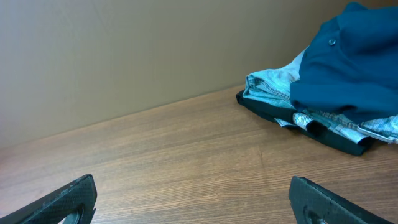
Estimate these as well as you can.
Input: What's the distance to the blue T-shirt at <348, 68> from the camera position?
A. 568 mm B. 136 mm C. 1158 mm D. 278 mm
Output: D.
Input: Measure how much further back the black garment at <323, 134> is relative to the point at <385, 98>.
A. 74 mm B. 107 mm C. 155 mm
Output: A.
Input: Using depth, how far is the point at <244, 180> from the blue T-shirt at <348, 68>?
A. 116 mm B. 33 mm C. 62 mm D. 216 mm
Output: D.
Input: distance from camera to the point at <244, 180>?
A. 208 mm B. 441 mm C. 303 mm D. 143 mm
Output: C.
